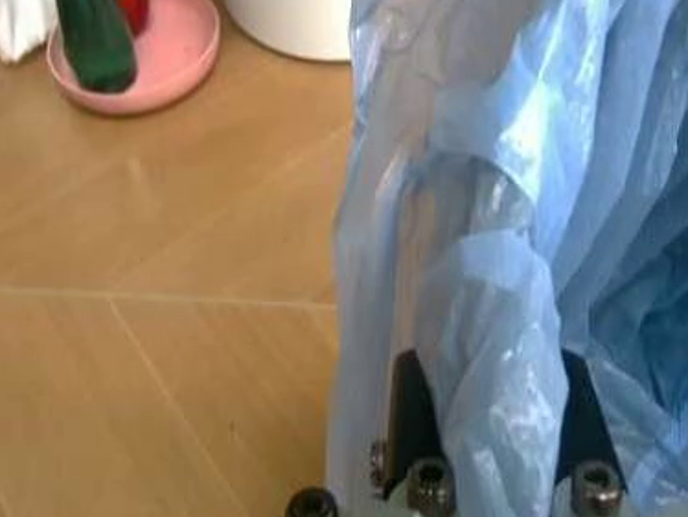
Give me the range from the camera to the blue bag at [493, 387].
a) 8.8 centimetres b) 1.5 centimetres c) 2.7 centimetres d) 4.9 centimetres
a
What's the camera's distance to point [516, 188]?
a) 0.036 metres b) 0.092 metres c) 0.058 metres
b
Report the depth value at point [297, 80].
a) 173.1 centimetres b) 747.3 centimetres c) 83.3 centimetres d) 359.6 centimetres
c
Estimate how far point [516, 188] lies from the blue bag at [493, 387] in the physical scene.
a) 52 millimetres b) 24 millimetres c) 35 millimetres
b
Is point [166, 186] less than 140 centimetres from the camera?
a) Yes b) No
a
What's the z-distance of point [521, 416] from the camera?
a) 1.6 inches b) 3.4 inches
b
